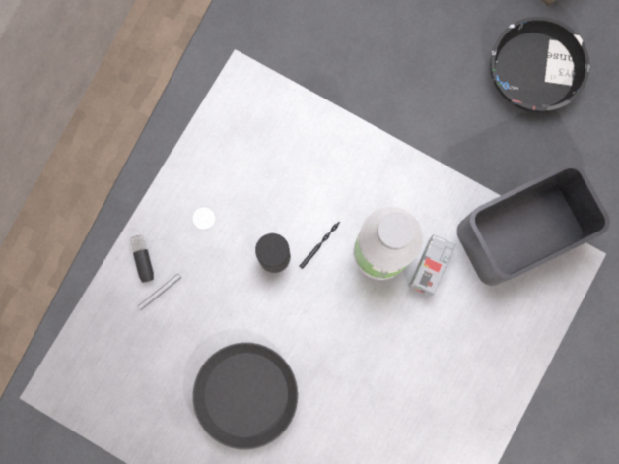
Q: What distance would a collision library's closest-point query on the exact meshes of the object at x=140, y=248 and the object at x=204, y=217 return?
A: 51 mm.
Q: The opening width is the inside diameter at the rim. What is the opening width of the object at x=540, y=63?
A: 90 mm.
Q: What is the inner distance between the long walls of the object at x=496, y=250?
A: 63 mm.
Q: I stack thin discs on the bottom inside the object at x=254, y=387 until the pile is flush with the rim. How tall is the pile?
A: 14 mm.
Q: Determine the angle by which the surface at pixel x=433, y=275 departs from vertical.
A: 90°.
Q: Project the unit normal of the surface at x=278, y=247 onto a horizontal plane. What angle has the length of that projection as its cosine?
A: 90°.
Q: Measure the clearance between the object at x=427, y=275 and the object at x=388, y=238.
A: 10 mm.
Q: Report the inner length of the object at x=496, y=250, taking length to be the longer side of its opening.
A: 108 mm.
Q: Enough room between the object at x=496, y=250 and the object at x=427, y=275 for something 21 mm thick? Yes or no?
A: No.
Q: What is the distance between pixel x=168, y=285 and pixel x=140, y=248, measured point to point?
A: 44 mm.
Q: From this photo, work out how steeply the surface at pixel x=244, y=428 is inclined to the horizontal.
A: 0°.
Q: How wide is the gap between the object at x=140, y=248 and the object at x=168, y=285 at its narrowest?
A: 10 mm.
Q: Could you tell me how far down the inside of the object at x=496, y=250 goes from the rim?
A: 63 mm.
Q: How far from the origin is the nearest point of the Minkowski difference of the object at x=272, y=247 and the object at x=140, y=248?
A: 102 mm.
